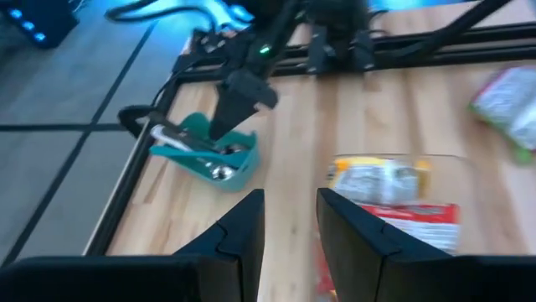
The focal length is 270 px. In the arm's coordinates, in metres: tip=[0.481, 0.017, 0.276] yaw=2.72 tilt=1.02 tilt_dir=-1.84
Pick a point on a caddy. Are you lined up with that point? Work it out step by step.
Caddy: at (213, 159)
Going straight down, the gripper lands: below the picture
Error right in the picture ≈ -0.164 m
Error up in the picture ≈ 0.214 m
Picture right, in the arm's axes = (cos(yaw), sin(yaw)) = (cos(2.72), sin(2.72)) = (-0.912, 0.409)
Picture up, in the arm's axes = (-sin(yaw), cos(yaw)) = (-0.409, -0.912)
Move = error right × picture right + error up × picture up = -0.164 × (-0.912, 0.409) + 0.214 × (-0.409, -0.912) = (0.062, -0.262) m
New position = tip + move = (0.481, 0.017) + (0.062, -0.262) = (0.543, -0.245) m
Length of the move = √(0.062² + (-0.262)²) = 0.269 m
Lined up (within 0.02 m)? 0.269 ≥ 0.02, so no
